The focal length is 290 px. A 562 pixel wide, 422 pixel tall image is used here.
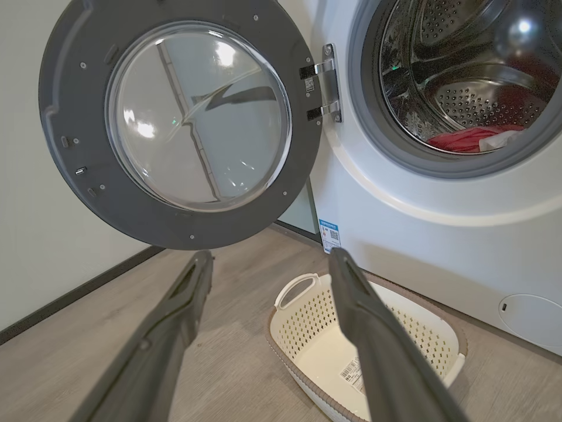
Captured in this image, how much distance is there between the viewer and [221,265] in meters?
0.99

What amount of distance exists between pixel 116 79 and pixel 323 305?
1.883 ft

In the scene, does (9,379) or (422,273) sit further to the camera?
(9,379)

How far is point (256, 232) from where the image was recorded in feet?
2.04

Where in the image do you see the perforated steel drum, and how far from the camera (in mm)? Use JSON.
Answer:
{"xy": [456, 77], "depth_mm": 683}

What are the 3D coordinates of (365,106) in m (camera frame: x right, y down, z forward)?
(0.161, -0.198, 0.546)

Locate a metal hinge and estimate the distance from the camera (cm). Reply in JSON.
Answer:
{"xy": [324, 88], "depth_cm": 57.8}

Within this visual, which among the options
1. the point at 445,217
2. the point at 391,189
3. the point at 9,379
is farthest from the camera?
the point at 9,379

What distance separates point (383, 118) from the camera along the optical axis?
576 millimetres

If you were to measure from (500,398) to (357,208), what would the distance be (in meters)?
0.42

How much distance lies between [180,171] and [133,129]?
96 millimetres

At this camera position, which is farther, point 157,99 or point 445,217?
point 445,217

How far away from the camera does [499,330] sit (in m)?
0.58

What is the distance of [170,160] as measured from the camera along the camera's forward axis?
466mm

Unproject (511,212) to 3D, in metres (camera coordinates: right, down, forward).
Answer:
(0.359, 0.002, 0.448)

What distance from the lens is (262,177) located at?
0.56 metres

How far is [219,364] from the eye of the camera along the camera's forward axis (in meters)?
0.64

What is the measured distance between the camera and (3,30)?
72.8 cm

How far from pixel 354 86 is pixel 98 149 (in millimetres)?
457
